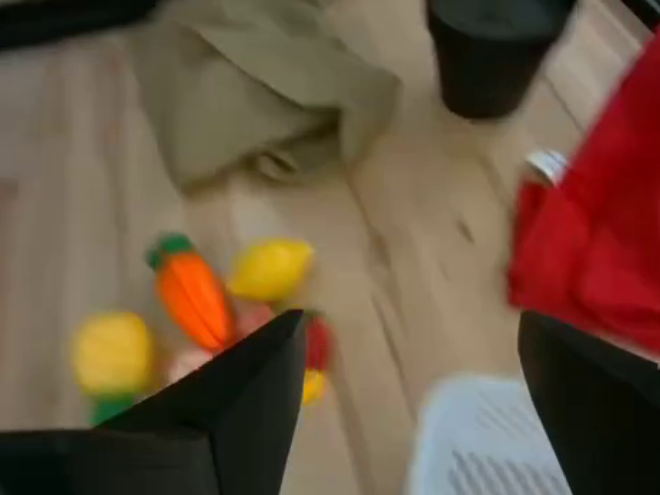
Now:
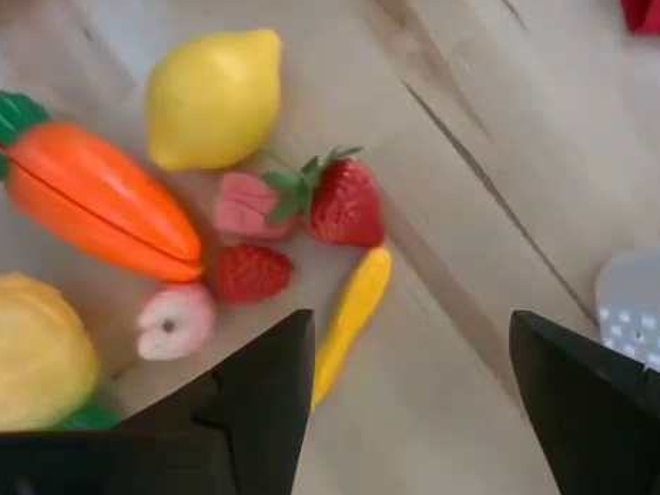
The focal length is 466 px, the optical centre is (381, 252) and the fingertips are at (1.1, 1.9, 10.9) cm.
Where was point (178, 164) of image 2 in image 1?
[239, 292]
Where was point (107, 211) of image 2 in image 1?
[195, 302]
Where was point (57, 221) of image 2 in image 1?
[172, 300]
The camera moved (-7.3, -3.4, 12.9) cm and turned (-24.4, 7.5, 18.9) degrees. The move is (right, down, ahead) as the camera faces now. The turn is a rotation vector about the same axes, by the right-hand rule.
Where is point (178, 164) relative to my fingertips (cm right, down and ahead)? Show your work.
Same point in image 1: (239, 292)
Lens distortion: small
With the camera's turn undone = (239, 292) rotated by (24.4, -7.5, -18.9) degrees = (152, 148)
Parallax in x = 152 - 178 = -26 px
Pixels from centre = 152 - 381 = -229 px
Depth = (focal length * move right - pixels from centre * move ahead) / parallax = (466 * (-7.3) - (-229) * 12.9) / (-26) = (-3401.8 - (-2954.1)) / (-26) = -447.7 / (-26) = 17.2 cm
Right of the camera = (x - centre x) * depth / focal length = (178 - 381) * 17.2 / 466 = -7.5 cm
Down from the camera = (y - centre y) * depth / focal length = (164 - 252) * 17.2 / 466 = -3.2 cm
Offset = (right, down, depth) - fingertips = (-7.5, -3.2, 17.2) - (1.1, 1.9, 10.9) = (-8.6, -5.1, 6.3) cm
Between the fingers? no
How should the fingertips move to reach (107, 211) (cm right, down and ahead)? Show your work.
Same point in image 1: (195, 302)
Lens distortion: small
With the camera's turn undone = (195, 302) rotated by (24.4, -7.5, -18.9) degrees = (111, 174)
Parallax in y = 174 - 211 = -37 px
Pixels from centre = 174 - 252 = -78 px
Depth = (focal length * move down - pixels from centre * move ahead) / parallax = (466 * (-3.4) - (-78) * 12.9) / (-37) = (-1584.4 - (-1006.2)) / (-37) = -578.2 / (-37) = 15.6 cm
Right of the camera = (x - centre x) * depth / focal length = (107 - 381) * 15.6 / 466 = -9.2 cm
Down from the camera = (y - centre y) * depth / focal length = (211 - 252) * 15.6 / 466 = -1.4 cm
Offset = (right, down, depth) - fingertips = (-9.2, -1.4, 15.6) - (1.1, 1.9, 10.9) = (-10.3, -3.3, 4.7) cm
Between the fingers? no
